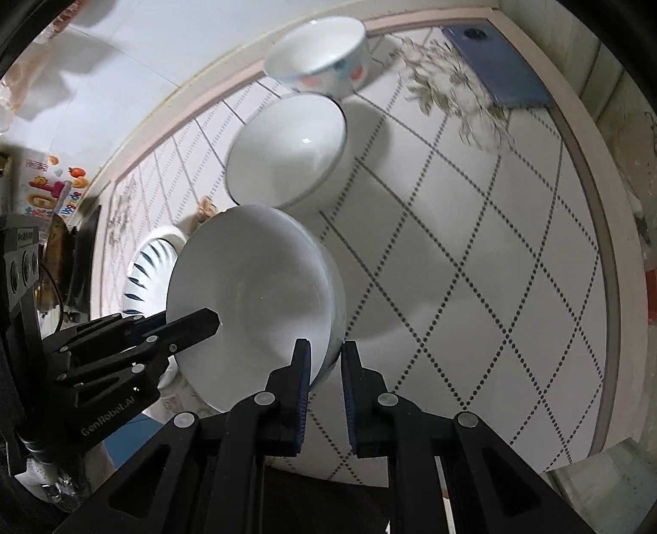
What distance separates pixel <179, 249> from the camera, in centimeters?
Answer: 24.5
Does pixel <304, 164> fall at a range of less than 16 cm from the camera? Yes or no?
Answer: No
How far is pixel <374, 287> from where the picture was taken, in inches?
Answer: 8.1
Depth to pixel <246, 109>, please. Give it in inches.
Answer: 12.2
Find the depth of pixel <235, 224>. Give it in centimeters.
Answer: 15.3
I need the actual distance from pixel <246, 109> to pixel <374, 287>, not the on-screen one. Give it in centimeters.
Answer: 30.0
